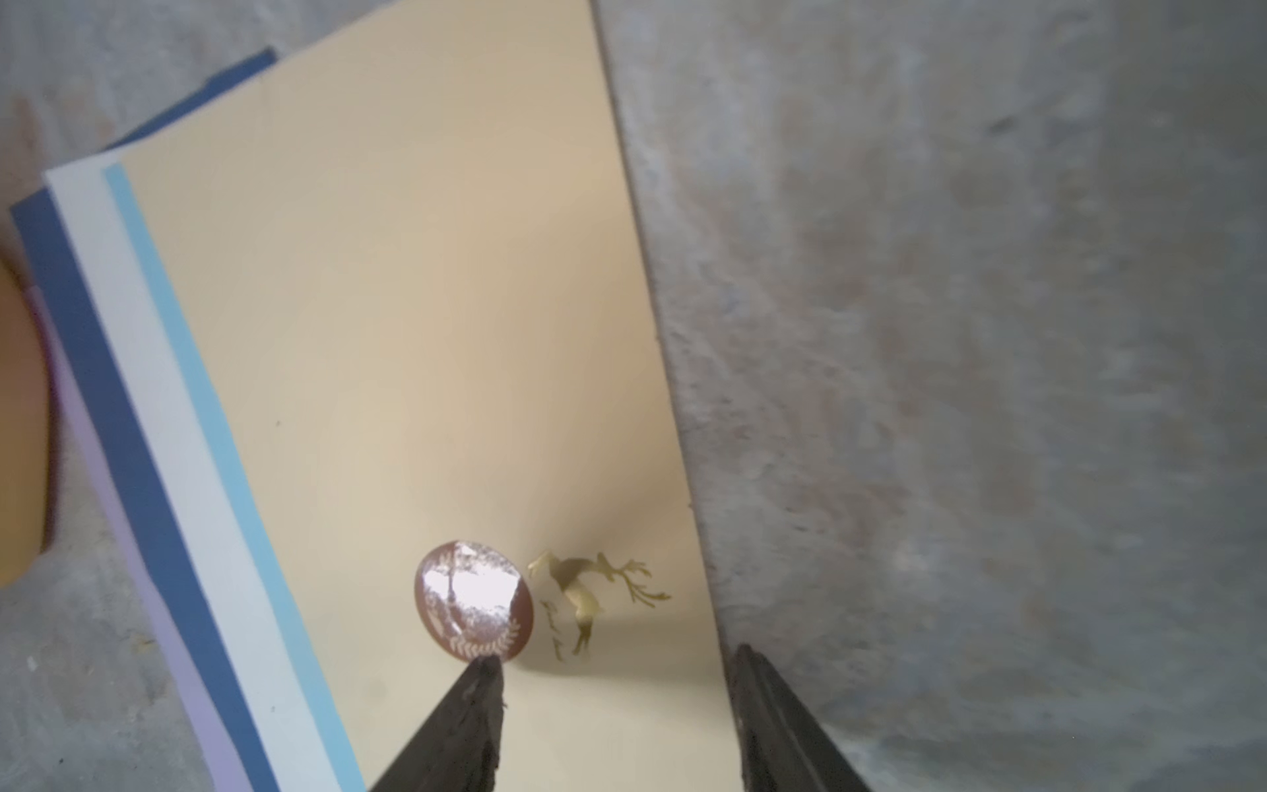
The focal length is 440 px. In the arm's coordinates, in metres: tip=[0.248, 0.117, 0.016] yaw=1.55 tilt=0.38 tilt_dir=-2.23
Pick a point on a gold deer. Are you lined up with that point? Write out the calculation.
Gold deer: pixel (572, 573)
Going straight down, the gripper lands at: (628, 643)
Error right in the picture ≈ -0.013 m
Error up in the picture ≈ 0.015 m
Picture right, in the arm's axes = (cos(yaw), sin(yaw)) = (cos(1.55), sin(1.55)) = (0.021, 1.000)
Picture up, in the arm's axes = (-sin(yaw), cos(yaw)) = (-1.000, 0.021)
Move = error right × picture right + error up × picture up = -0.013 × (0.021, 1.000) + 0.015 × (-1.000, 0.021) = (-0.015, -0.013) m
Target = tip + move = (0.248, 0.117) + (-0.015, -0.013) = (0.233, 0.104) m
Length of the move = √((-0.015)² + (-0.013)²) = 0.01985 m
Lined up (within 0.02 m)? 0.01985 < 0.02, so yes
